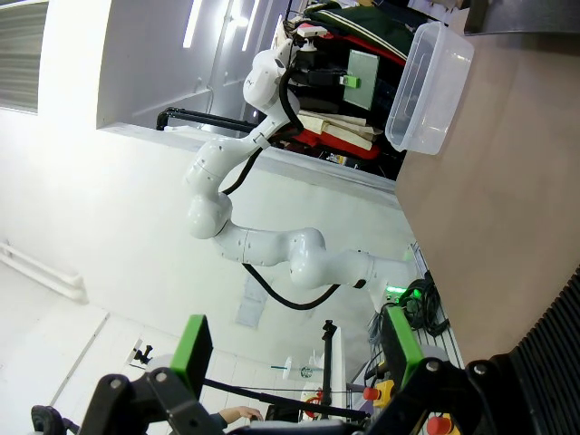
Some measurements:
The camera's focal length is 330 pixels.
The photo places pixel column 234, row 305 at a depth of 2.5 m.
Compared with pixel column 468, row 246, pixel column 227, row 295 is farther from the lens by 2.0 m.
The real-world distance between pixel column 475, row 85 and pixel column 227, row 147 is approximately 0.6 m.
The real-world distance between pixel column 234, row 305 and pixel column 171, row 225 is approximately 0.8 m.
